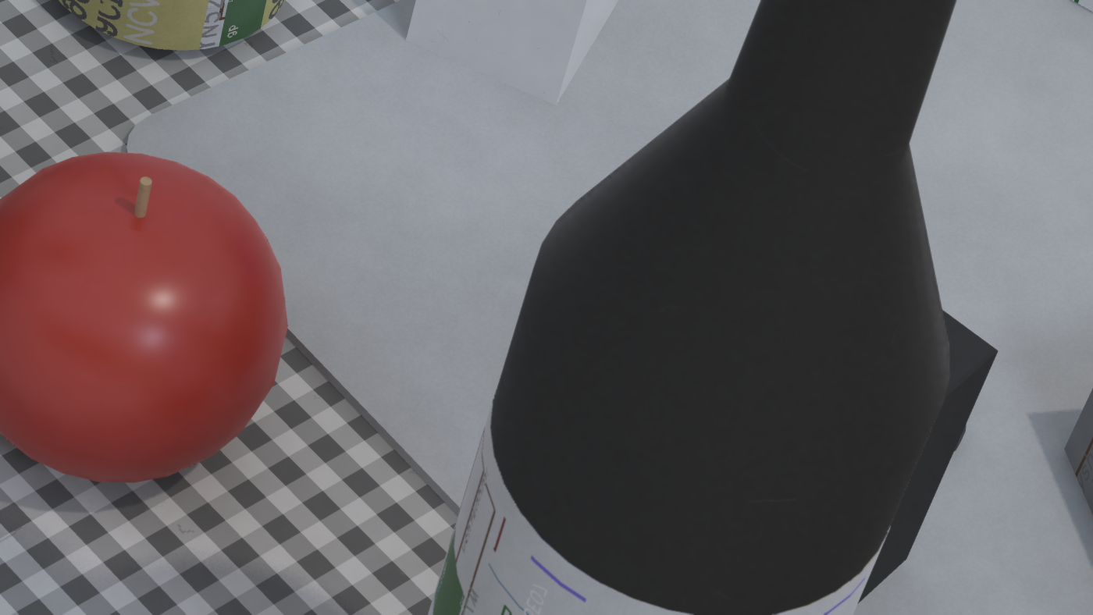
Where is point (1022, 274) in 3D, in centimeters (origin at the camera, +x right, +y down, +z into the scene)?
(11.8, -0.8, 98.8)

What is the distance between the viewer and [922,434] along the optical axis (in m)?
0.694

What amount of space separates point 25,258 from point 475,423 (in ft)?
0.406

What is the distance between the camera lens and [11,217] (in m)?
0.858

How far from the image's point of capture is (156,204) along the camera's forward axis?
2.809 feet

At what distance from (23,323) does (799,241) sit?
9.49 inches

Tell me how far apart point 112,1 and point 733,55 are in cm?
16.2

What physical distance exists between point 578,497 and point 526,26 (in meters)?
0.303

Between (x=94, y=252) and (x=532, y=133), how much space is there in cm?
17.1

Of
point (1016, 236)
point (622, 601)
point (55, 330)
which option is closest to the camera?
point (622, 601)

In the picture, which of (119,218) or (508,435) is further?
(119,218)

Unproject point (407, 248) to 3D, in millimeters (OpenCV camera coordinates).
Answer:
(-33, -14, 952)

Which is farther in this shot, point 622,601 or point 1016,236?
point 1016,236

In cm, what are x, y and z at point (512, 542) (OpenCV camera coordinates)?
(-0.6, 4.2, 71.7)

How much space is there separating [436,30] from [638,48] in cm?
5.5

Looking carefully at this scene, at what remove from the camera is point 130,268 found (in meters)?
0.845

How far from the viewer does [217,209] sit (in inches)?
34.01

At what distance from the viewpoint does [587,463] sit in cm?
68.9

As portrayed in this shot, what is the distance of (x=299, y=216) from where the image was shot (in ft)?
3.121

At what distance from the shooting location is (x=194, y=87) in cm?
97.7

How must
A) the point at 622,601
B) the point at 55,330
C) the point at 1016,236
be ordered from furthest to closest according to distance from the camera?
the point at 1016,236 > the point at 55,330 > the point at 622,601

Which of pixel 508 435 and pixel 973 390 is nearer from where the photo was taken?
pixel 508 435

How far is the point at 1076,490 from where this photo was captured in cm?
94.4
